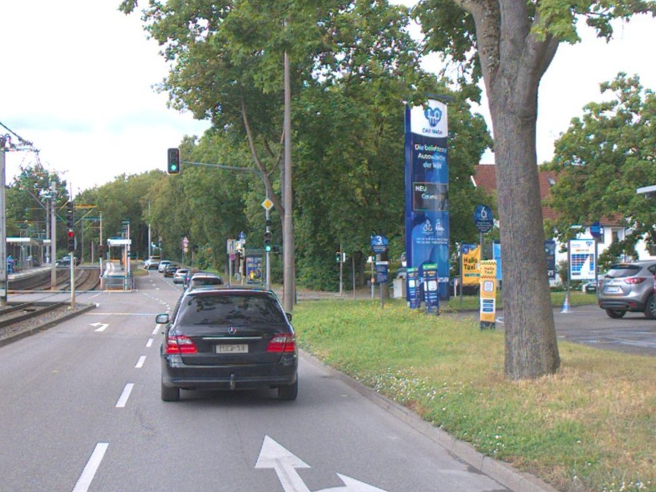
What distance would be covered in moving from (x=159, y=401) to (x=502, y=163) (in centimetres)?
521

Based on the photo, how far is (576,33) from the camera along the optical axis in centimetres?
1121

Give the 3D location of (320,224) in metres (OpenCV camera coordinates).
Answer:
(-0.33, -0.92, 48.23)

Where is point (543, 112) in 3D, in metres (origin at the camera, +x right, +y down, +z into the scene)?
(2.55, -1.52, 13.08)

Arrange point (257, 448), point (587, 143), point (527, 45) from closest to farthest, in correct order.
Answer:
point (257, 448) < point (527, 45) < point (587, 143)

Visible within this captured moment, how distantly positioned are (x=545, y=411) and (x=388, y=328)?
41.2 ft

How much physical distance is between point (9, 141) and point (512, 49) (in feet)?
132

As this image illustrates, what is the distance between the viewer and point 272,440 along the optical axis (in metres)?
10.6

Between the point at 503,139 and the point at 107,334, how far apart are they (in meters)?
18.4

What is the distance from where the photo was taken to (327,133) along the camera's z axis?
4278 cm

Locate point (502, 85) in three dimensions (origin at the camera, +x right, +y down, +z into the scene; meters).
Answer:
(2.10, -1.84, 13.24)

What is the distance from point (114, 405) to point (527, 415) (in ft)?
18.0

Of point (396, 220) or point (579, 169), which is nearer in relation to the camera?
point (396, 220)

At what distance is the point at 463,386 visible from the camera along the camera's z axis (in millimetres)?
13156

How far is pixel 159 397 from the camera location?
14272mm

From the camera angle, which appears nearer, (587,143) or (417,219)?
(417,219)

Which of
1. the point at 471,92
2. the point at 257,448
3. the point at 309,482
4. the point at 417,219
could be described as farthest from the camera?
the point at 417,219

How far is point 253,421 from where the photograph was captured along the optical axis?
39.7ft

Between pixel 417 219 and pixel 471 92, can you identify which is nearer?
pixel 471 92

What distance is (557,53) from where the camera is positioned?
13382 mm

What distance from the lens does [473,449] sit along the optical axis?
9615 mm

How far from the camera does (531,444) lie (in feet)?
29.6

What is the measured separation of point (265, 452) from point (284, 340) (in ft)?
10.7
